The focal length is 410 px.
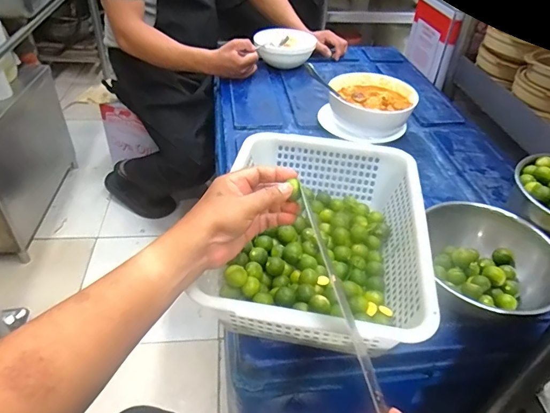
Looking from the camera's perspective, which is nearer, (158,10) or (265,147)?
(265,147)

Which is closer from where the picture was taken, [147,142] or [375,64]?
[375,64]

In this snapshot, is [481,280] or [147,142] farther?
[147,142]

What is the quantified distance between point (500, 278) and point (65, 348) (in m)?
0.516

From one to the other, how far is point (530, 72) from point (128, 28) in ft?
3.040

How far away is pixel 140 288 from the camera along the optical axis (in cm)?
37.0

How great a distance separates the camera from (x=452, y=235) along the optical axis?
23.77 inches

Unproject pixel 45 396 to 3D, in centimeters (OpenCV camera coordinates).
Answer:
(-17.4, 14.4, 31.3)

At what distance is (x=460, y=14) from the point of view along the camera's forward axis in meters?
1.047

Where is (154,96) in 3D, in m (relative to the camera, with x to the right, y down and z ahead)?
(-0.337, -0.307, 1.155)

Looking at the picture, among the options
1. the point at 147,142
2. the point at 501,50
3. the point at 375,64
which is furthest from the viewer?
the point at 147,142

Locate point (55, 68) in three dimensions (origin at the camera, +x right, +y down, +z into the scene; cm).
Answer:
(-117.3, -73.7, 221.3)

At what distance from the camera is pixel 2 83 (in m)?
1.163

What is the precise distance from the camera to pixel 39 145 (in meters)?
1.299

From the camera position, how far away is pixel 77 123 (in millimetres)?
1882

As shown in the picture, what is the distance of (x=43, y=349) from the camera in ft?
1.058

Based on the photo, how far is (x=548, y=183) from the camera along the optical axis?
59.2 centimetres

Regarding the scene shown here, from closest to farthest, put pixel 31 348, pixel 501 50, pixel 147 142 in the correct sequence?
1. pixel 31 348
2. pixel 501 50
3. pixel 147 142

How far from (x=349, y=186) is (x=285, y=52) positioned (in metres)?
0.553

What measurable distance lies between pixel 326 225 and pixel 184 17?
83.2 centimetres

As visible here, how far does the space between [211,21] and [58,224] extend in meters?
0.830

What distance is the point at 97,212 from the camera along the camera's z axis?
1470 millimetres

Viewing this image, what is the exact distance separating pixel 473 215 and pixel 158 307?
44.9cm
